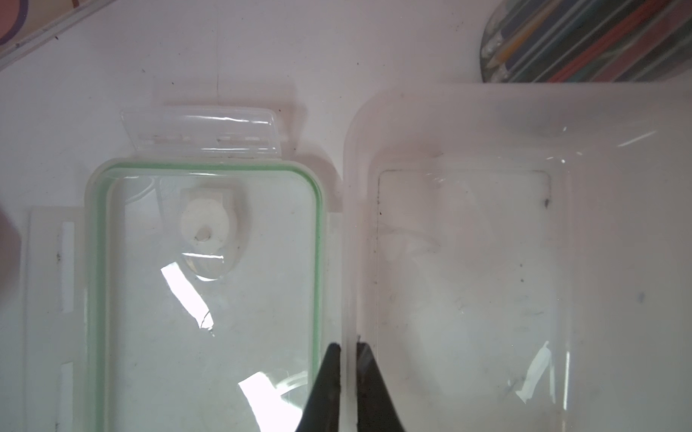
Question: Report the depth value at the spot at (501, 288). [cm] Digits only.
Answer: 15.1

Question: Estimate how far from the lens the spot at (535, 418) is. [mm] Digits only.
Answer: 153

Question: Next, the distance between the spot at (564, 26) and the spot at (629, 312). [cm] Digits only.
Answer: 15.8

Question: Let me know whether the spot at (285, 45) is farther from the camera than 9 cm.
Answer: Yes

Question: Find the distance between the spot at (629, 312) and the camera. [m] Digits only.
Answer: 0.151

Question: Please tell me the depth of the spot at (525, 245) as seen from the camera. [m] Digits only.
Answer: 0.150

